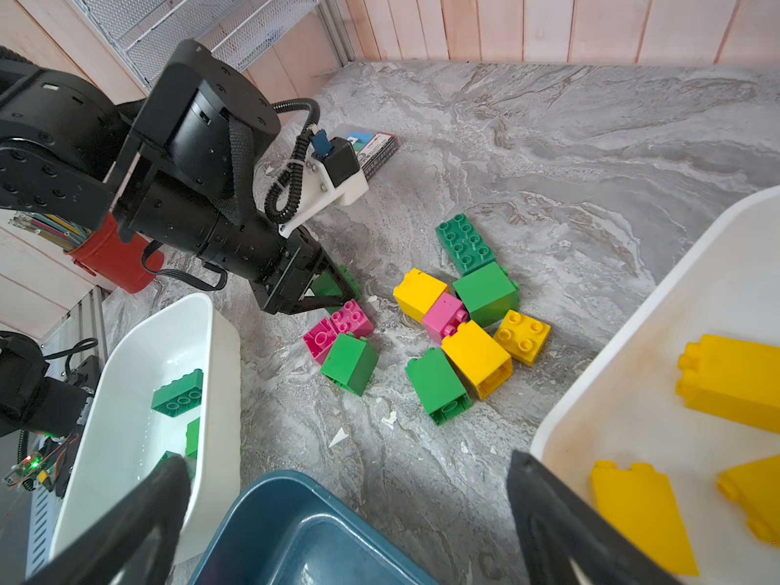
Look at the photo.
**Question:** From the camera's view, is the bright green square brick seen at (489, 293) to the left of my hand? Yes or no?
**Answer:** no

**Question:** is the robot's gripper to the right of the dark green oblong lego seen at (462, 242)? Yes or no?
**Answer:** no

**Question:** Horizontally in the photo, is the path from the dark teal plastic tub seen at (290, 537) to the bright green square brick seen at (489, 293) to the right or to the left?
**Answer:** right

**Question:** For a robot that picked up the dark teal plastic tub seen at (290, 537), which way would it carry it to reach the wedged pink brick seen at (446, 315), left or right in the frame?
**Answer:** right

**Question:** In the image, is the dark teal plastic tub seen at (290, 537) down or up with respect to the bright green square brick seen at (489, 293)?
**Answer:** down

